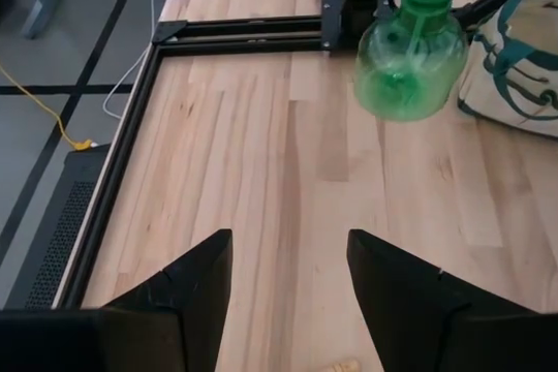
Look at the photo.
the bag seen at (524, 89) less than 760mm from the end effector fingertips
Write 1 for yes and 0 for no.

1

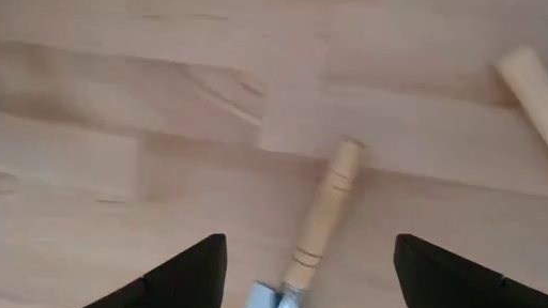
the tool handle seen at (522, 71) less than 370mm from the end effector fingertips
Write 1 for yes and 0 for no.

1

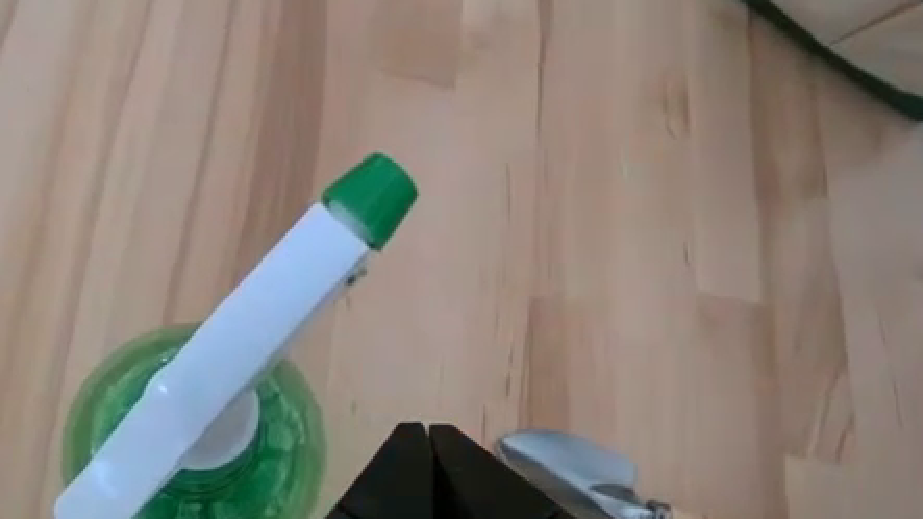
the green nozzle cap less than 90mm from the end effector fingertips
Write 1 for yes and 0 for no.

1

